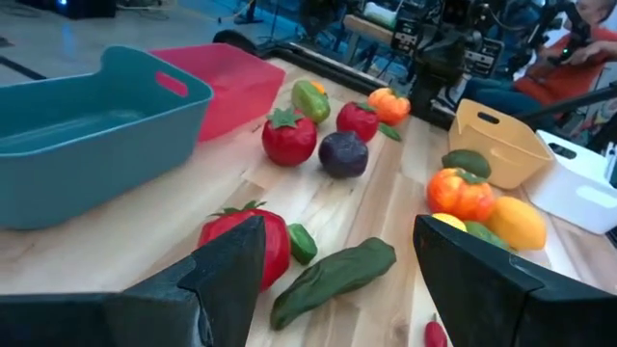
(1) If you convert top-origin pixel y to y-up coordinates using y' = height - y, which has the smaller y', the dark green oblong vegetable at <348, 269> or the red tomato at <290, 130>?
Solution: The dark green oblong vegetable.
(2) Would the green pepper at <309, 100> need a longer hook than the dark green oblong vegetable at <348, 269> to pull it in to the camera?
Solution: Yes.
